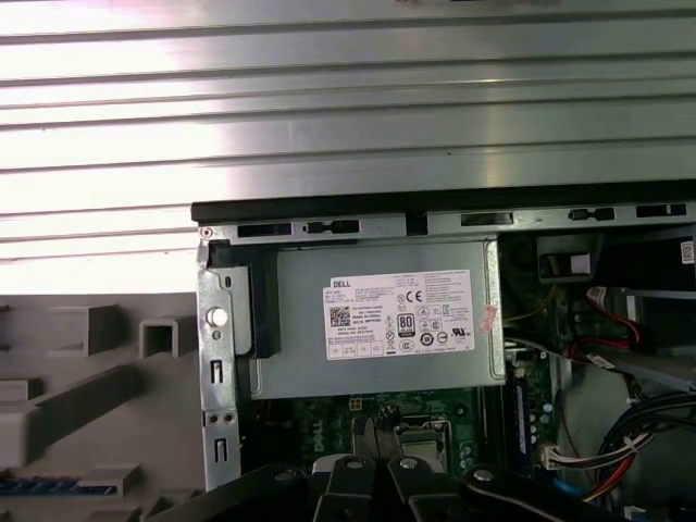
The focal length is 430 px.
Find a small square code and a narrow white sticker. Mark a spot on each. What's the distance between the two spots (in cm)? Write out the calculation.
Small square code: at (339, 312), depth ~ 22.3 cm
Narrow white sticker: at (419, 312), depth ~ 22.4 cm
Gap across the image ~ 4.1 cm
Depth gap = 22.4 - 22.3 = 0.1 cm
Straight-line distance = sqrt(gap across the image**2 + depth gap**2) = sqrt(4.1**2 + 0.1**2) = 4.1 cm
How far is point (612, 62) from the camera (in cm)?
39.2
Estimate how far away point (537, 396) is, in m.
0.361
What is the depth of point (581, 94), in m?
0.391
